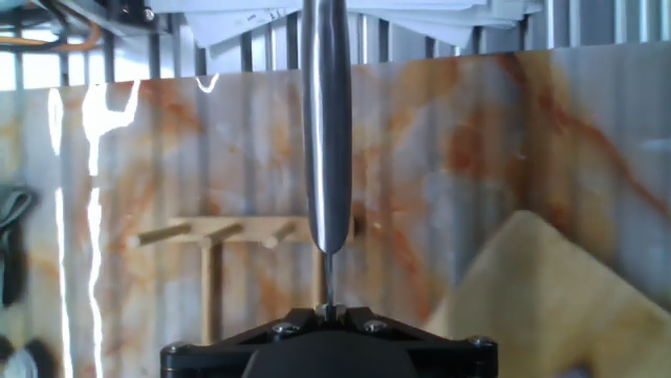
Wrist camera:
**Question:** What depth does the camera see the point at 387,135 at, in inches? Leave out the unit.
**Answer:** 16.1

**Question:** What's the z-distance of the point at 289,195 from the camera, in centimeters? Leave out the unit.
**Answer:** 41.1

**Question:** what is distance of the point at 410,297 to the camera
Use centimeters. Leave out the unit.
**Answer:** 41.2

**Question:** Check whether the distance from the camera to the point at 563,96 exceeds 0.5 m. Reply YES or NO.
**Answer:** NO

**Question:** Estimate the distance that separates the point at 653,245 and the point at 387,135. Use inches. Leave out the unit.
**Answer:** 9.7

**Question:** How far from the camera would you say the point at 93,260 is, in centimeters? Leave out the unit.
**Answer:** 41.6

